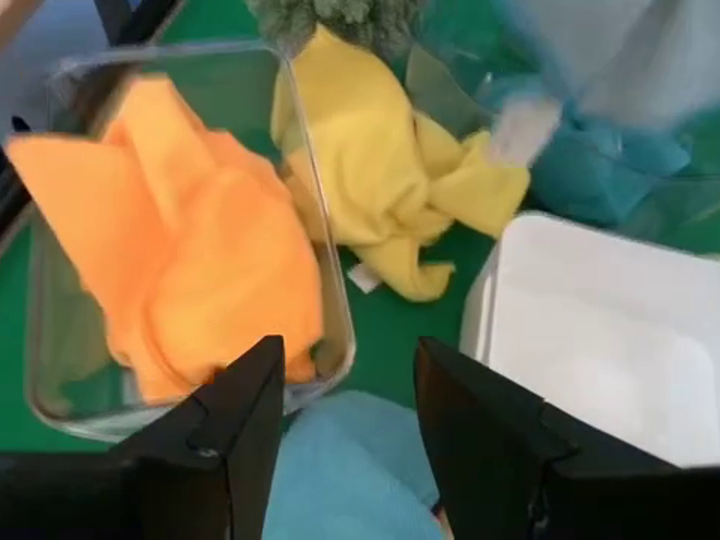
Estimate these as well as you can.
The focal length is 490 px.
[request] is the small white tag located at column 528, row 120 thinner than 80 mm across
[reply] yes
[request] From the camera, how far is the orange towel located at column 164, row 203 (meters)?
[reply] 0.241 m
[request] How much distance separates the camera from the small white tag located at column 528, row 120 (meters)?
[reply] 0.335 m
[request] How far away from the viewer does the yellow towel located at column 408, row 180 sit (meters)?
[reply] 0.323 m
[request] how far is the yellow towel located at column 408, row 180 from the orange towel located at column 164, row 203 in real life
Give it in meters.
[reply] 0.165 m
